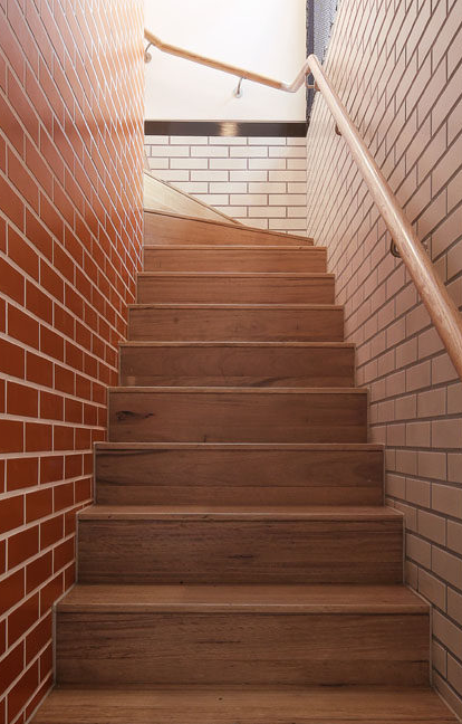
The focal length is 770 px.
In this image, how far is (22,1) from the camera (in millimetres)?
1511

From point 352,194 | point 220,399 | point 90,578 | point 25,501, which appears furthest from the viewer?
point 352,194

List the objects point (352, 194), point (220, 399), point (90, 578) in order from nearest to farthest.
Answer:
point (90, 578), point (220, 399), point (352, 194)

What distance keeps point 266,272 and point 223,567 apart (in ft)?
6.03

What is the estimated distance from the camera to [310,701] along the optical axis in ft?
5.26

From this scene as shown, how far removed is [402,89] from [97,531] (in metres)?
1.41

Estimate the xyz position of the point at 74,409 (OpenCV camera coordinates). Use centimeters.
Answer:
(-40, 12, 197)

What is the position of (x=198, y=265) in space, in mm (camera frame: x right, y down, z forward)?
(-156, -455, 3680)

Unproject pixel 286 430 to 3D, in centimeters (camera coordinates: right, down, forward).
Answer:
(18, 23, 252)

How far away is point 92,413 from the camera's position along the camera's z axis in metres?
2.22

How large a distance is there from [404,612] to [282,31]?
157 inches

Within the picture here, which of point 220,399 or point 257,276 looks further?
point 257,276

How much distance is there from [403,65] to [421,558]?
127cm

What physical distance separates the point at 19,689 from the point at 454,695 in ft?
2.82

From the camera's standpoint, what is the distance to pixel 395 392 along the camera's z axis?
2117 millimetres

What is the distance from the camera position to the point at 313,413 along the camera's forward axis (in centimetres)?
252

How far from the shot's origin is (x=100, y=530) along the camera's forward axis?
1985mm

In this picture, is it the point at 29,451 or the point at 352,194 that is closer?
the point at 29,451

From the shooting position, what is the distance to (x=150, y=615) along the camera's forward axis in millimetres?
1723

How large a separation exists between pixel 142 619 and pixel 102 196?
137 centimetres

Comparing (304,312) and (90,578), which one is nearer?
(90,578)

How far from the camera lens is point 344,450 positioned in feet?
7.44

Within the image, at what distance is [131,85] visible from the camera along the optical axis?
3.27 metres
